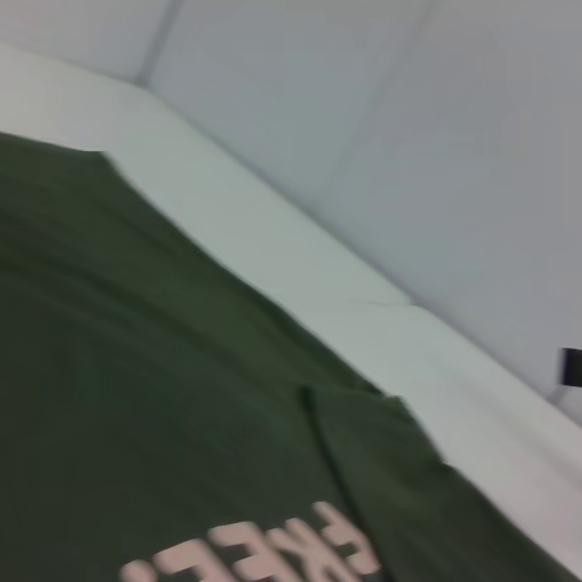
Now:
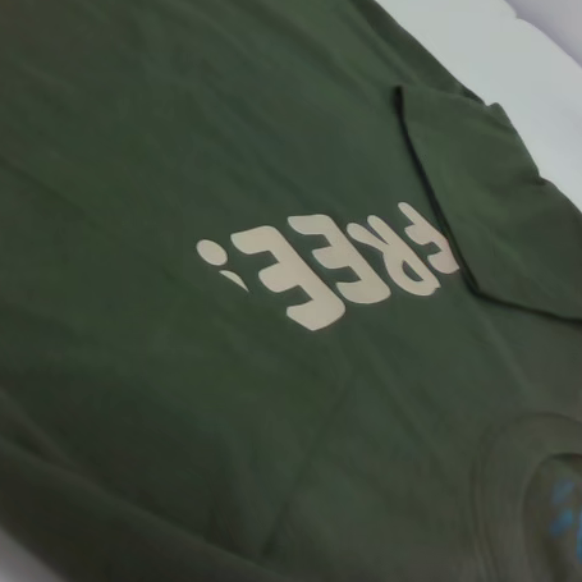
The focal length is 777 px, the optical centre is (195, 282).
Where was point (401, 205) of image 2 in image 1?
[319, 504]
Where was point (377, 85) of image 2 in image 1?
[288, 385]
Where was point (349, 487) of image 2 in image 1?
out of view
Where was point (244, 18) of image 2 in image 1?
[166, 333]
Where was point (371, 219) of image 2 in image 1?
[293, 521]
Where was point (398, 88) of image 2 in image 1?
[306, 388]
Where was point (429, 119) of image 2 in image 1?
[337, 415]
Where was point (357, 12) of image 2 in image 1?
[266, 317]
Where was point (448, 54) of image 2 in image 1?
[351, 348]
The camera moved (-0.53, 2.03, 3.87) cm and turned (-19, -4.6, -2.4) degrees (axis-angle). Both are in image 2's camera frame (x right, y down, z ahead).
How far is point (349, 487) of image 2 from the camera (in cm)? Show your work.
Match in image 1: out of view, so can't triangulate
Estimated depth ≈ 26.5 cm
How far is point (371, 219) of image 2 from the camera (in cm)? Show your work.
Match in image 1: (293, 521)
Lens distortion: small
Without the rotation = (293, 521) rotated by (19, 4.6, 2.4) degrees = (347, 262)
Parallax in y = 262 - 219 = 43 px
Pixels from centre = 262 - 282 = -20 px
Depth = (focal length * move down - pixels from centre * move ahead) / parallax = (777 * 2.03 - (-20) * 3.87) / 43 = (1577.31 - (-77.4)) / 43 = 1654.71 / 43 = 38.5 cm
